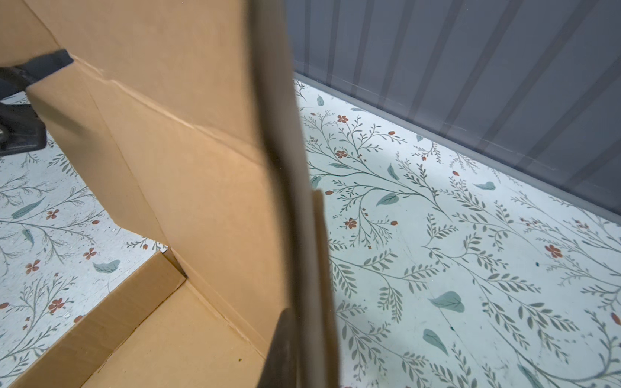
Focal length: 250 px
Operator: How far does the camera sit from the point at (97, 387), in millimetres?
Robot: 202 mm.
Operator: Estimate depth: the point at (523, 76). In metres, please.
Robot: 0.313 m from the camera.
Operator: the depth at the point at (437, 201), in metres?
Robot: Around 0.324 m.
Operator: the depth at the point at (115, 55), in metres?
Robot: 0.074 m or so.
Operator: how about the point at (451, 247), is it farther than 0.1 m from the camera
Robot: yes
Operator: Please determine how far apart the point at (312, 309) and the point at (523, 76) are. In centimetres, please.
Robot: About 38.1 cm apart.
